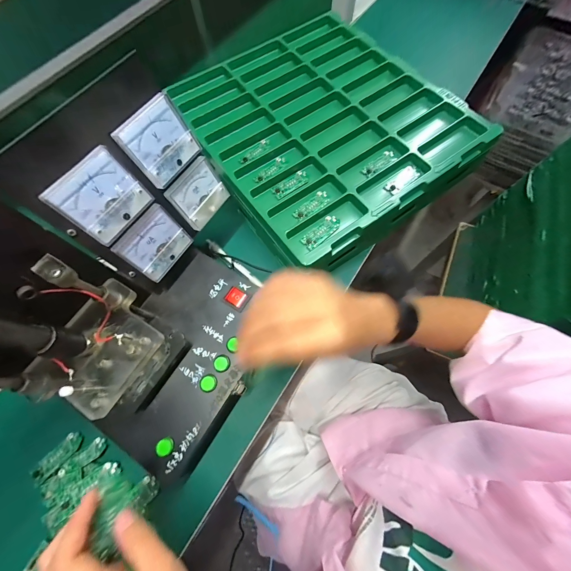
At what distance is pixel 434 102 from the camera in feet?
1.371

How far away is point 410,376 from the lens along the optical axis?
2.277ft

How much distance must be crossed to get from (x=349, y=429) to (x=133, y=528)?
0.909ft

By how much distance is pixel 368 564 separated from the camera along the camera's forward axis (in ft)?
0.756

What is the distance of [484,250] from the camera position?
64.1 centimetres

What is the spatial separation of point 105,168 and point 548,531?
1.362ft

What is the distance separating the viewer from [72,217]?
0.212m

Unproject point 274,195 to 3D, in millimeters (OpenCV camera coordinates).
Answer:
(-15, -128, 363)

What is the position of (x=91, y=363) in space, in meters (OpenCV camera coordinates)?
(-0.163, 0.066, 0.216)

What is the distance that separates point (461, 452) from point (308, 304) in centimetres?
20.7

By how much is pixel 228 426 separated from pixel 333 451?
0.151 metres

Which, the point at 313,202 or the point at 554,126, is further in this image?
the point at 554,126

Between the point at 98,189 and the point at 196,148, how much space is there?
0.105 m

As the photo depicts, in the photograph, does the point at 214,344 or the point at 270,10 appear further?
the point at 270,10

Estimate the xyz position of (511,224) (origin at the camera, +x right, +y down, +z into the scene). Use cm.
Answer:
(50.8, -13.7, 57.7)

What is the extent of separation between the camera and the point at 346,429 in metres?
0.376

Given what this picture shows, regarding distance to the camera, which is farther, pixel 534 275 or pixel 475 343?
pixel 534 275

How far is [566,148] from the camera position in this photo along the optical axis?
1.680ft

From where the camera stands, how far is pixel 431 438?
26.7 centimetres

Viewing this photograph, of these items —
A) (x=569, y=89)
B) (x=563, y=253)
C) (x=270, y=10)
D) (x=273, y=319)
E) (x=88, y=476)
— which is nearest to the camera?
(x=273, y=319)

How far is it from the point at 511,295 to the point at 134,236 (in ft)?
2.154

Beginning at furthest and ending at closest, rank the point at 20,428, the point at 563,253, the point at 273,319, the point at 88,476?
the point at 563,253 > the point at 20,428 > the point at 88,476 > the point at 273,319

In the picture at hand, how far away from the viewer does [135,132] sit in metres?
0.232
